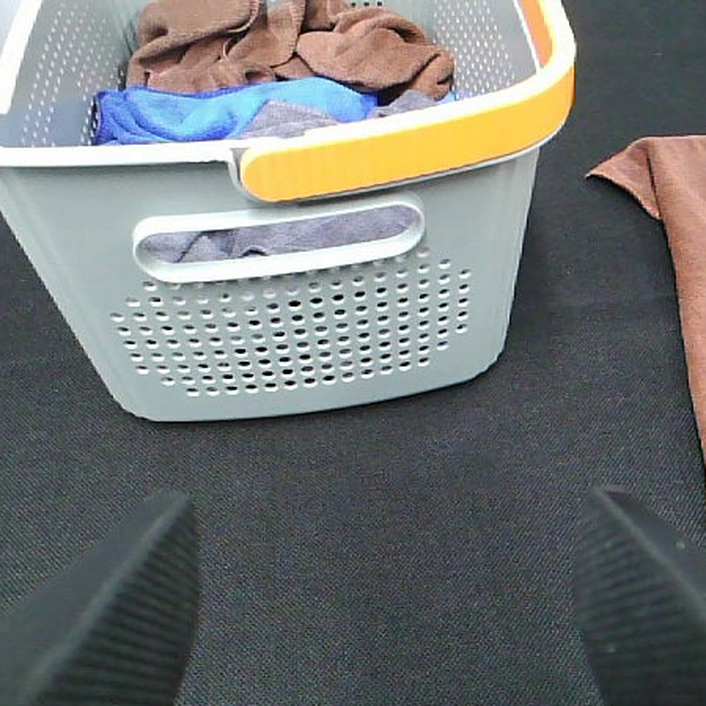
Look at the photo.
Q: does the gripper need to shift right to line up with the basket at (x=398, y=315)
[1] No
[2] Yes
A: [2] Yes
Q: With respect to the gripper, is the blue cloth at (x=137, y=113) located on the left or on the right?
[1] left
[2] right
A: [1] left
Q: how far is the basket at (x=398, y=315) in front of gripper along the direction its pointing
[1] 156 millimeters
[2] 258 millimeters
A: [2] 258 millimeters
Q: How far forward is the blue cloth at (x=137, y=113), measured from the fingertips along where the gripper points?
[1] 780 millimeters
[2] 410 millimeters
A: [2] 410 millimeters
